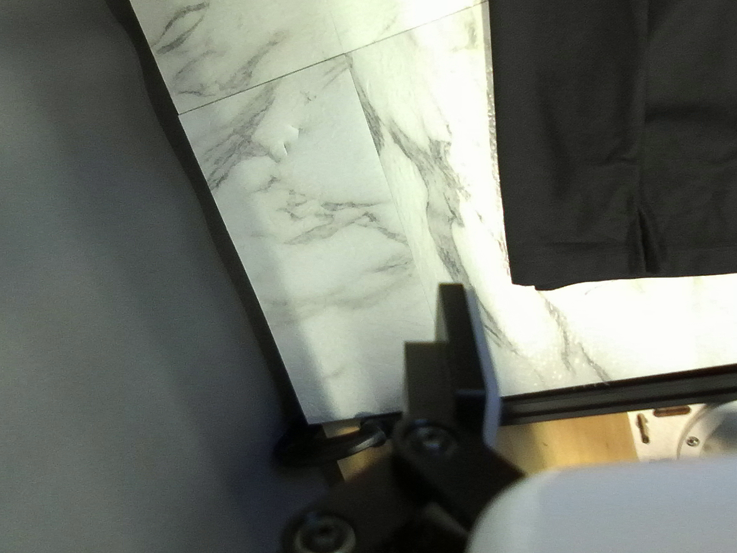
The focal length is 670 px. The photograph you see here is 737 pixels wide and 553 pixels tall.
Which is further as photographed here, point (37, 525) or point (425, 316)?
point (425, 316)

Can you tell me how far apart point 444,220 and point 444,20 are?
14.5cm

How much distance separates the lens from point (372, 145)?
1.767 feet

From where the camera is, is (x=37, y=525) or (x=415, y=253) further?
(x=415, y=253)

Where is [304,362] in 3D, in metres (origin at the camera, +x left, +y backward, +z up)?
(0.059, -0.637, -0.081)

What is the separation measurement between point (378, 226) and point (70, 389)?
0.853ft

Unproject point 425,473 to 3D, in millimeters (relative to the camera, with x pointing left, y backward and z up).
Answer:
(-8, -100, -29)

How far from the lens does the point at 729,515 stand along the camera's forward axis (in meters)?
0.073

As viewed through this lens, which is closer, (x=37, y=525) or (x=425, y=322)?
(x=37, y=525)

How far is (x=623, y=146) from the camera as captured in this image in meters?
0.477

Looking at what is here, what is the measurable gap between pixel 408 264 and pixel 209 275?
18.0 cm

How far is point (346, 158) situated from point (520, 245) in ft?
0.500

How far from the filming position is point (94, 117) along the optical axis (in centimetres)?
53.6

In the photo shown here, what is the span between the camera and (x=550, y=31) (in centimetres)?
46.6

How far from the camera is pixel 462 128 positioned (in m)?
0.513

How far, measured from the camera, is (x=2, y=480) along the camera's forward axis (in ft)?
1.330

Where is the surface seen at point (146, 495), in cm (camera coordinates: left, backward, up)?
(16.4, -50.1, -16.2)

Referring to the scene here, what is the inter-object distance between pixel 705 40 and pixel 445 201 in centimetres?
20.4

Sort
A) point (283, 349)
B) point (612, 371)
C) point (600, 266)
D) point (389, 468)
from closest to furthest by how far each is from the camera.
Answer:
point (389, 468) < point (600, 266) < point (612, 371) < point (283, 349)

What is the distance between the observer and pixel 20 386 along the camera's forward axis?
0.430 metres

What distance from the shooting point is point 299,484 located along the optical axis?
0.680 m

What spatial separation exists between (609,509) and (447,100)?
46.2cm

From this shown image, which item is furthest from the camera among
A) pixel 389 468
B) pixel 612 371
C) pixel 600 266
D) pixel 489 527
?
pixel 612 371
